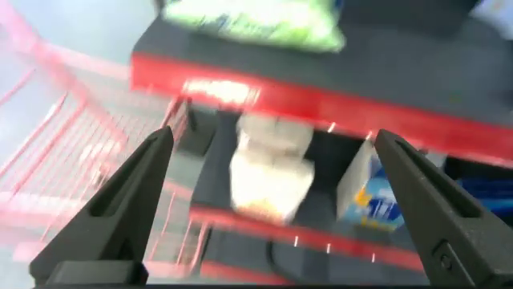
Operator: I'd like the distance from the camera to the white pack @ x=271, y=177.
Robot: Somewhere near 50.6 centimetres.
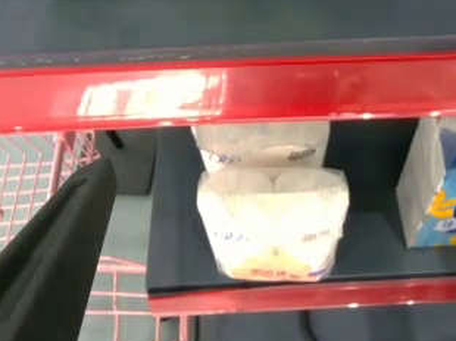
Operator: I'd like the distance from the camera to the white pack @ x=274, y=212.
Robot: Somewhere near 51.2 centimetres.
